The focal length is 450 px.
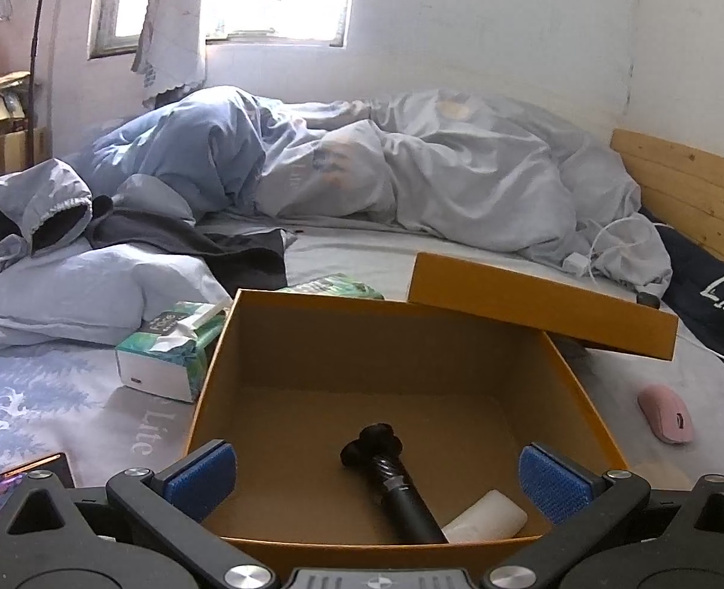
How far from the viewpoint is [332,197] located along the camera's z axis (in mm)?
990

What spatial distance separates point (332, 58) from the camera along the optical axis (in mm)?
1338

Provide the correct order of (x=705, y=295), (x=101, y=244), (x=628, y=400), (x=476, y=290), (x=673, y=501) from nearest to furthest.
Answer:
(x=673, y=501)
(x=476, y=290)
(x=628, y=400)
(x=101, y=244)
(x=705, y=295)

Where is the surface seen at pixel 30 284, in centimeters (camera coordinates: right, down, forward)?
(-45.5, -2.7, 49.1)

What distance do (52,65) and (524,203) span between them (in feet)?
5.423

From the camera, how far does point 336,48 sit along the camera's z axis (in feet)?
4.355

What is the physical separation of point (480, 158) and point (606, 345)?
0.767 m

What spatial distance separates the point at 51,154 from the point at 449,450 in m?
1.668

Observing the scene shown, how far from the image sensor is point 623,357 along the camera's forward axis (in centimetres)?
59.9

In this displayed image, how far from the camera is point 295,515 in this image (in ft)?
1.023

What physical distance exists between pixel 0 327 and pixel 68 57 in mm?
1307

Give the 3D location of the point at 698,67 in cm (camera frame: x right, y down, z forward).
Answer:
(107.8, -79.0, 101.8)

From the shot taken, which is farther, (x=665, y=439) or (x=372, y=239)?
(x=372, y=239)

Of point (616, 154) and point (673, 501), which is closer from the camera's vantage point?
point (673, 501)

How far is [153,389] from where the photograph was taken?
41.4 centimetres

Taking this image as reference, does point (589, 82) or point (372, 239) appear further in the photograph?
point (589, 82)

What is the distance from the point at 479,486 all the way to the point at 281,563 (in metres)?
0.229

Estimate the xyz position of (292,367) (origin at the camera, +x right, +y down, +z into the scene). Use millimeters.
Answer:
(-68, 70, 430)

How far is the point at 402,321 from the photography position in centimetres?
41.3

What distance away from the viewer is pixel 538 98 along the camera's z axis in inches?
56.03

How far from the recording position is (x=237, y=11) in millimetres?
1298

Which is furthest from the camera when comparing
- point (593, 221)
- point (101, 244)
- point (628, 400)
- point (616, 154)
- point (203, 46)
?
point (616, 154)

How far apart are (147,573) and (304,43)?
61.10 inches
